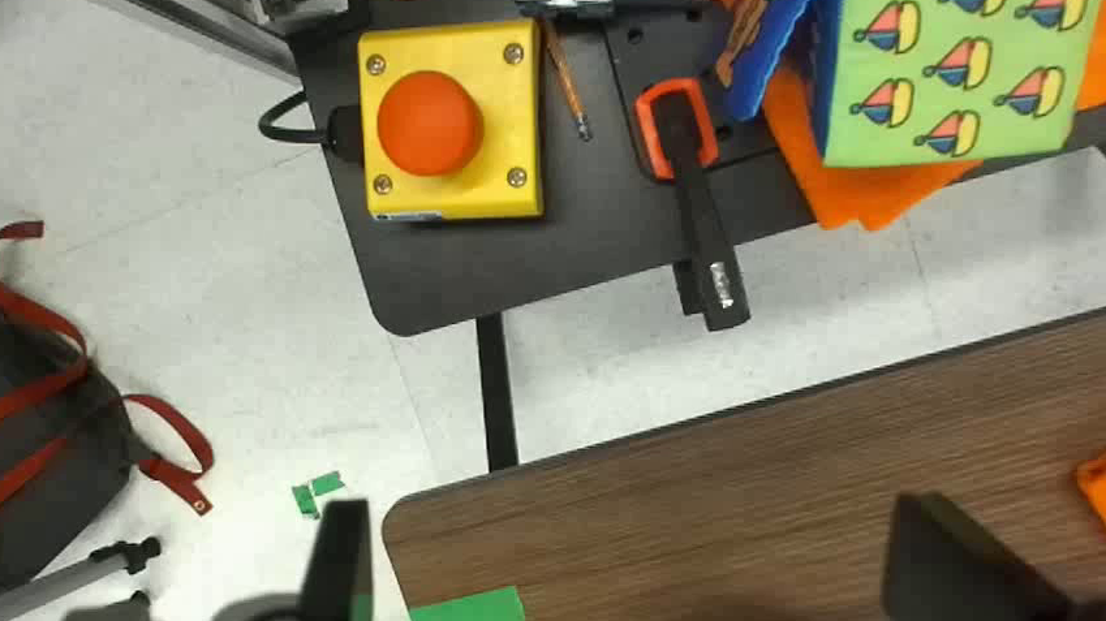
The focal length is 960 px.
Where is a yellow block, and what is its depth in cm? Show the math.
Location: (465, 52)
Endpoints: (447, 26), (457, 219)
Span in the image = sqrt((457 - 447)^2 + (219 - 26)^2) = 193 px
True span: about 9.1 cm
Depth = focal length * true span / span in the image = 960 * 9.1 / 193 = 45.3 cm
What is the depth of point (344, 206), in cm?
53.0
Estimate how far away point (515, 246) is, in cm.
51.4
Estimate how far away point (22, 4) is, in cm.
120.1
